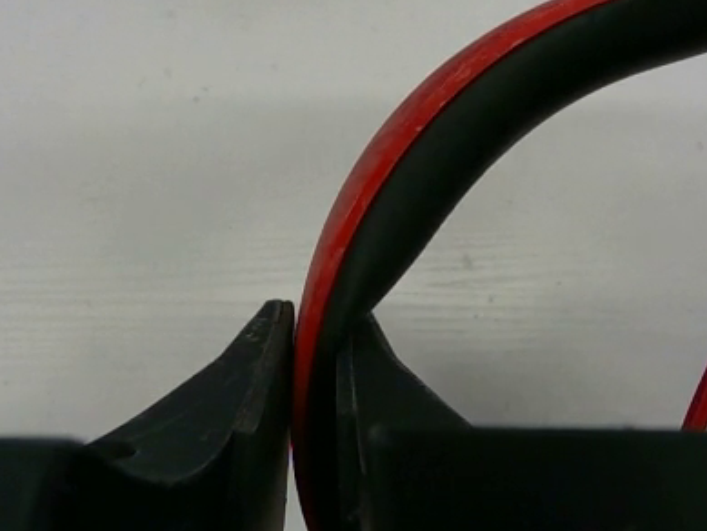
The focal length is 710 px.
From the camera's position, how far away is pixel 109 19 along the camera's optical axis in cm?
32.1

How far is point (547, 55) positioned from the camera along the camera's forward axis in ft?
0.35

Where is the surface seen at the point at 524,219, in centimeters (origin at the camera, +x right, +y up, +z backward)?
(8.0, 2.2, -33.6)

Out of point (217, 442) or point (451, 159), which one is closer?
point (217, 442)

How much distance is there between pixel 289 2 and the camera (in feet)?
1.11

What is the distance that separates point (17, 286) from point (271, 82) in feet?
0.47

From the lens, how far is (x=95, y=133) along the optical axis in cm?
30.8

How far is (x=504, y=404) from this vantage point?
31.5 centimetres

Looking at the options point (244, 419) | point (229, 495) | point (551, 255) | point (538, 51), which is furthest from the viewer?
point (551, 255)

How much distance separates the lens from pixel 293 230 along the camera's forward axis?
0.32 m

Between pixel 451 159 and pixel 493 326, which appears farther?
pixel 493 326

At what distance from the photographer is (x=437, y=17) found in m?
0.35

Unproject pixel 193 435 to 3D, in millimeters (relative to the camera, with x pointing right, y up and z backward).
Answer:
(-18, -19, -81)

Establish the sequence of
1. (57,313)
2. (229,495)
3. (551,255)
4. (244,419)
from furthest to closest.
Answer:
(551,255), (57,313), (244,419), (229,495)

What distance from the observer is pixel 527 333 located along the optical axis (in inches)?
12.75

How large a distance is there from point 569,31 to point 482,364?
226 mm

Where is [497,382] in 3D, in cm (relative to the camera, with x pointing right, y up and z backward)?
(6.3, -5.1, -31.6)

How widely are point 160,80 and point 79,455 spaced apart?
304 millimetres

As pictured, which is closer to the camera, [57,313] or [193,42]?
[57,313]

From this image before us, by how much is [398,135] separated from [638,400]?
261mm

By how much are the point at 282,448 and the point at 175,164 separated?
21.9cm

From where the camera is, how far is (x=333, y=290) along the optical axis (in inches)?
4.47

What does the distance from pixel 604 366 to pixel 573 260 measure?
50 mm
